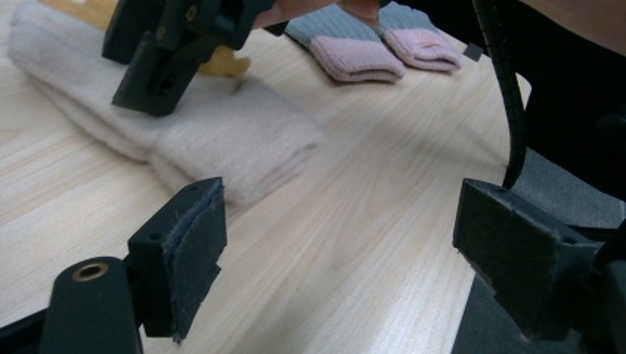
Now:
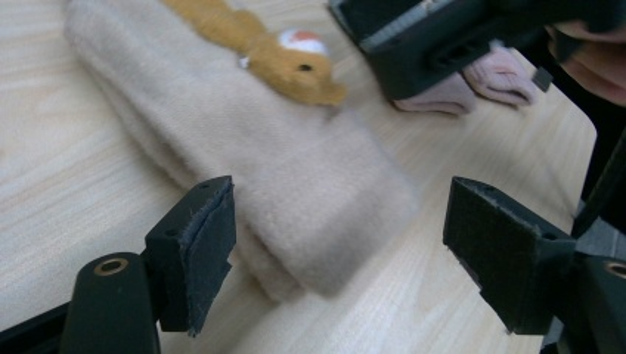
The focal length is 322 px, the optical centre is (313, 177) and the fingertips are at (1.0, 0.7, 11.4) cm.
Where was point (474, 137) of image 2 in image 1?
[411, 97]
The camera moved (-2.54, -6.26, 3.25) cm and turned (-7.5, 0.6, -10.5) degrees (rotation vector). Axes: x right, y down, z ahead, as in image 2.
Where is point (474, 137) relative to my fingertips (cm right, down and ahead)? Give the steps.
Same point in image 1: (411, 97)
Lens distortion: small
Without the rotation = (411, 97) rotated by (7.5, -0.6, 10.5) degrees = (428, 71)
Shift in y = 71 − 137 = -66 px
Pixels from centre = 71 − 177 = -106 px
Depth = (focal length × move down − pixels from centre × move ahead) ÷ shift = (322 × (-6.26) − (-106) × 3.25) ÷ (-66) = (-2015.72 − (-344.5)) ÷ (-66) = -1671.22 ÷ (-66) = 25.3 cm
Right of the camera ≈ 12.8 cm
Down from the camera ≈ -3.1 cm
Offset = (right, down, depth) − fingertips = (12.8, -3.1, 25.3) − (1.0, 0.7, 11.4) = (11.8, -3.8, 13.9) cm
Would closing now pinch that exact spot? no
